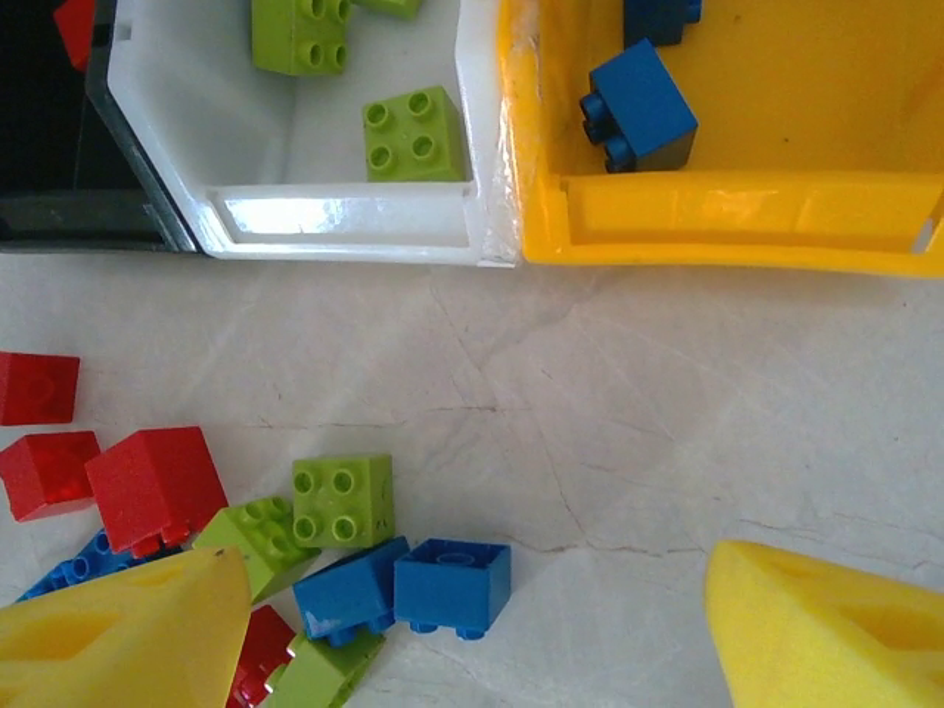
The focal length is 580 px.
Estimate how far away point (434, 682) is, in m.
0.21
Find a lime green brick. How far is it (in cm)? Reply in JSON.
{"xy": [342, 493], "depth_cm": 20.2}
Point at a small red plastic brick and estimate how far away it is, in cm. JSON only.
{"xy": [155, 483], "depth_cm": 21.7}
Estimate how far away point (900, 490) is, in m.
0.17
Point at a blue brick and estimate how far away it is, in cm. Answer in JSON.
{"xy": [453, 583], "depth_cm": 18.0}
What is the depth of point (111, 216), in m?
0.22
